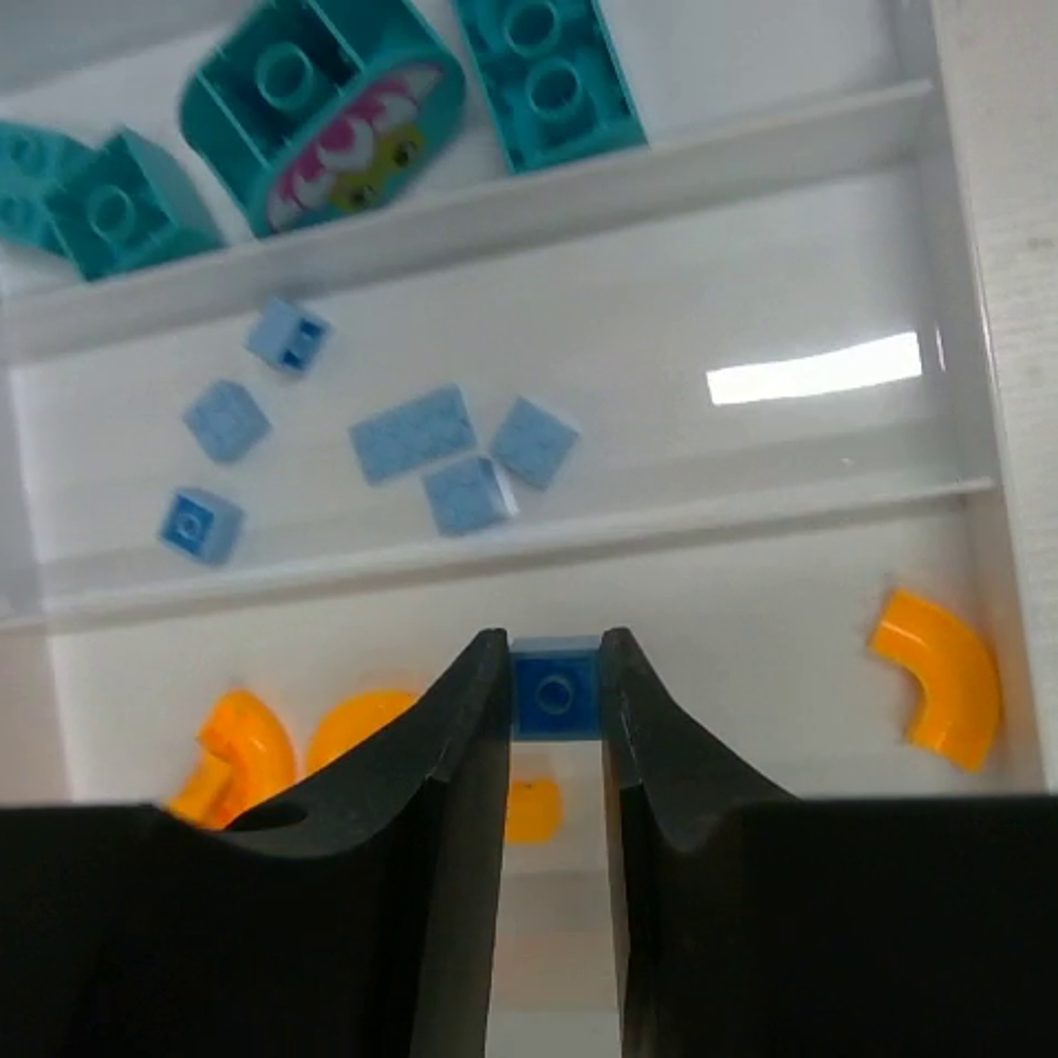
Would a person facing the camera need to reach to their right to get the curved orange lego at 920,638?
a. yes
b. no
b
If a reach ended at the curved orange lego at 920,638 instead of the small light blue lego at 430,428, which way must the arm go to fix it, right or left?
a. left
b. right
a
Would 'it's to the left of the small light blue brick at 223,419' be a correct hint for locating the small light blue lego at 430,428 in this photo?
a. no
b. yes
a
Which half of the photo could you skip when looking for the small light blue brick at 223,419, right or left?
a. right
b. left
a
